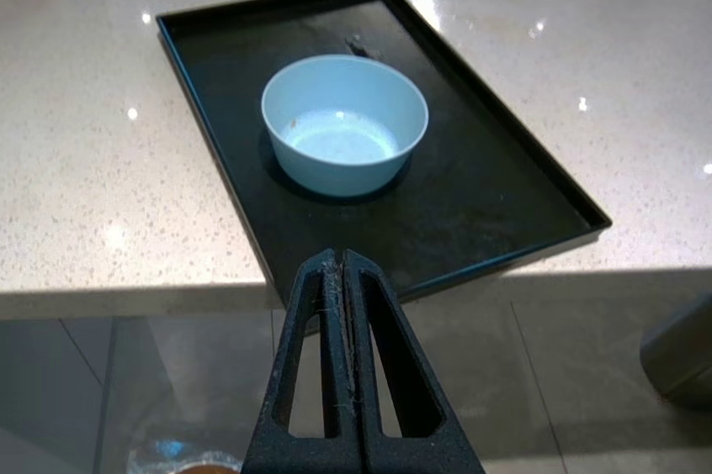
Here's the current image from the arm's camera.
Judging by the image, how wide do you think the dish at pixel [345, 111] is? 4.8 inches.
